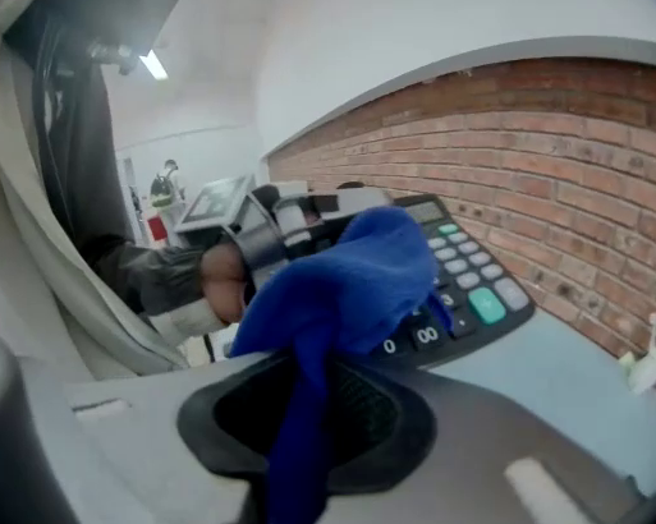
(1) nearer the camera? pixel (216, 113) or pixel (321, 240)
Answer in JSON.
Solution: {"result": "pixel (321, 240)"}
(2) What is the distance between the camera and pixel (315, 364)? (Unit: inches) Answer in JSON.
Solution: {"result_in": 3.9}
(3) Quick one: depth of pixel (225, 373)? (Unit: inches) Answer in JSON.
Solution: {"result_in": 2.7}
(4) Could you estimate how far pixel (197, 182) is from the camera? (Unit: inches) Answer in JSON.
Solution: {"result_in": 118.7}
